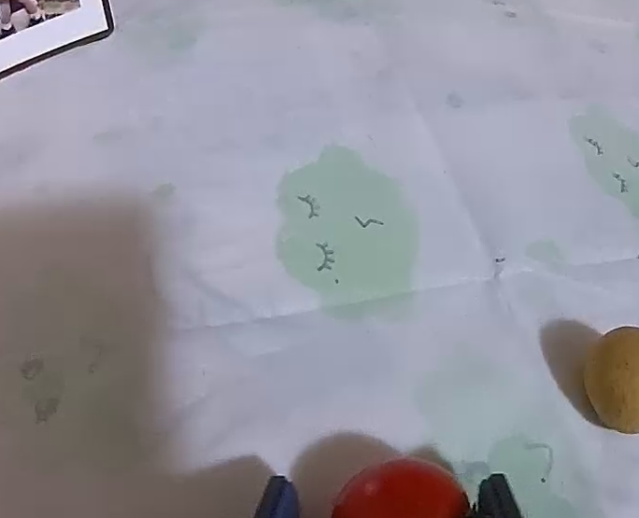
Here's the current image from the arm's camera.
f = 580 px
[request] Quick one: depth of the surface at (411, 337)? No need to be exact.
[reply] About 0.15 m
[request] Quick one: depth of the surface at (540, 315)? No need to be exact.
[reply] About 0.16 m
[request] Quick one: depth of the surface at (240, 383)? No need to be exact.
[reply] About 0.14 m
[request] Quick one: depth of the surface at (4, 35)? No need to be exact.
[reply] About 0.24 m
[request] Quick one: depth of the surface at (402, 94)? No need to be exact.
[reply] About 0.23 m
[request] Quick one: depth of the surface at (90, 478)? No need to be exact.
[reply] About 0.12 m
